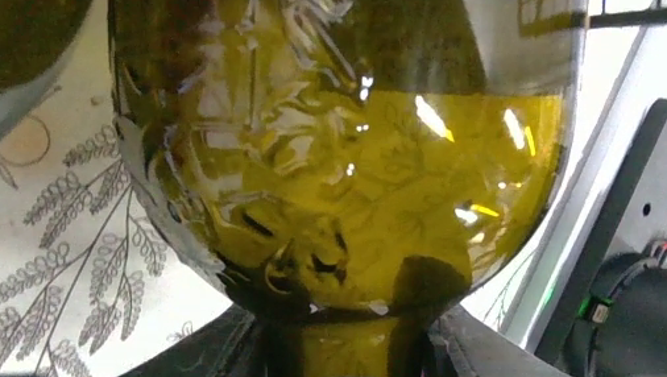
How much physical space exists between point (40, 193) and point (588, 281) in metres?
0.201

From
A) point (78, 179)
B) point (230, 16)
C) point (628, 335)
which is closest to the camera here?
point (230, 16)

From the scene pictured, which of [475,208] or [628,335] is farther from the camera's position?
[628,335]

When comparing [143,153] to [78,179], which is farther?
[78,179]

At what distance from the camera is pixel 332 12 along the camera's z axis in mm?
71

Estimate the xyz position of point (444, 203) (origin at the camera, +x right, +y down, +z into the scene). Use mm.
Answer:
(16, 2, 79)

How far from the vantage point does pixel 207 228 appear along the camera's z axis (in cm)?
8.2

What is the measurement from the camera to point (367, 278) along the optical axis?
80mm

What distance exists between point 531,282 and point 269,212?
17.3 cm

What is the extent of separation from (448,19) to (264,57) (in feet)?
0.079

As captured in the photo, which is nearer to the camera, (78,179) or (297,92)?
(297,92)

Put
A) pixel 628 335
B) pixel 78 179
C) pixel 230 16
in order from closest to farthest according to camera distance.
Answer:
pixel 230 16
pixel 78 179
pixel 628 335

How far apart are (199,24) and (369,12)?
22 millimetres

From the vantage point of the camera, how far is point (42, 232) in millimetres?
134

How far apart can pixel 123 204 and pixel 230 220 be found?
0.235 feet

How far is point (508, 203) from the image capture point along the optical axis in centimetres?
8.3

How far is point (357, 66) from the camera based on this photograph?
0.240ft

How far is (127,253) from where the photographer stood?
0.472 feet

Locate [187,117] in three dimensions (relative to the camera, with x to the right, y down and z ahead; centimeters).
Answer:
(-1.9, -0.9, 7.8)

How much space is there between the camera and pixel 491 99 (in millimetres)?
78

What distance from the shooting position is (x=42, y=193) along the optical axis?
0.132 meters

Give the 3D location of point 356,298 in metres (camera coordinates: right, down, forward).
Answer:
(0.003, 0.016, 0.082)
